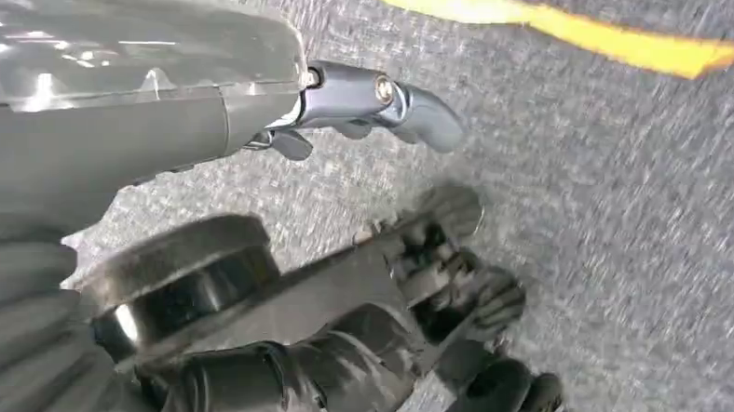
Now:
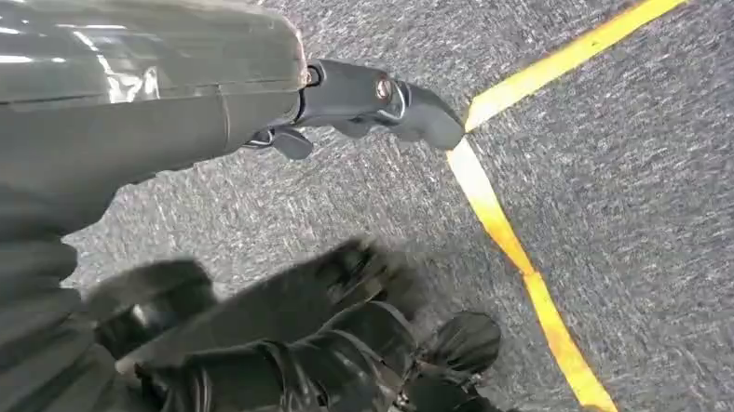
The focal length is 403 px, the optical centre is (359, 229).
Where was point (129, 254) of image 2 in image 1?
hidden
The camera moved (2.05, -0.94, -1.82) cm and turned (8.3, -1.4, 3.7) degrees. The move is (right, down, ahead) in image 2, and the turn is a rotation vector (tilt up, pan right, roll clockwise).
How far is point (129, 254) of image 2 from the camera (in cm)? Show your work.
Match in image 1: hidden, so can't triangulate
Depth ≈ 65.0 cm
